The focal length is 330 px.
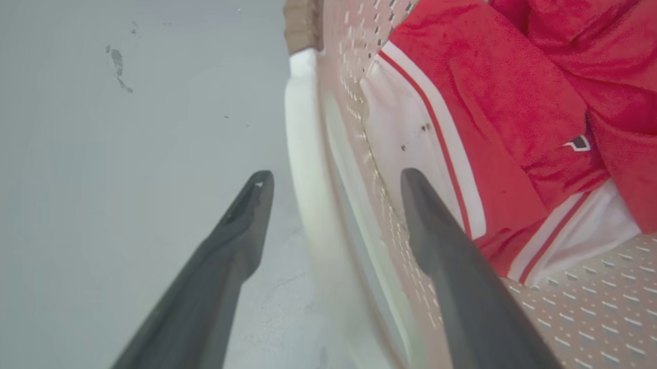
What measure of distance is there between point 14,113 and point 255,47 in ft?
0.819

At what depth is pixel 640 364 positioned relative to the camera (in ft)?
0.452

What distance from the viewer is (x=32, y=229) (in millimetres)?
322

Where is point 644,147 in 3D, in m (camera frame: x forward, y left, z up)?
(0.165, -0.175, 0.020)

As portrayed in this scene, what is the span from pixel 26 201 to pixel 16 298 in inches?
4.09

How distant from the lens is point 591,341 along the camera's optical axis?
157mm

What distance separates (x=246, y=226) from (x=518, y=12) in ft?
0.659

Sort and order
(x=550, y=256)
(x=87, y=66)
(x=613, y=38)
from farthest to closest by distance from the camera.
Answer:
(x=87, y=66), (x=550, y=256), (x=613, y=38)

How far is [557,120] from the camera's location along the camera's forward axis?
18.1 centimetres

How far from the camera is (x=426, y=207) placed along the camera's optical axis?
82 mm

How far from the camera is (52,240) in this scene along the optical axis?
320 millimetres

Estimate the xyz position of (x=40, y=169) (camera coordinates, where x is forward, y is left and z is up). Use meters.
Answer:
(0.312, 0.272, 0.014)

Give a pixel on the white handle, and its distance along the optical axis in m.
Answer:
[304,128], 0.100 m

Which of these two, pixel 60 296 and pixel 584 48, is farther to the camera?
pixel 60 296

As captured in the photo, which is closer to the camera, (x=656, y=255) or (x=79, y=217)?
(x=656, y=255)

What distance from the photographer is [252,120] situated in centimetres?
27.0

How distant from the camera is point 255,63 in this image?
26.3cm

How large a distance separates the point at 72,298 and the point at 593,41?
0.464 metres
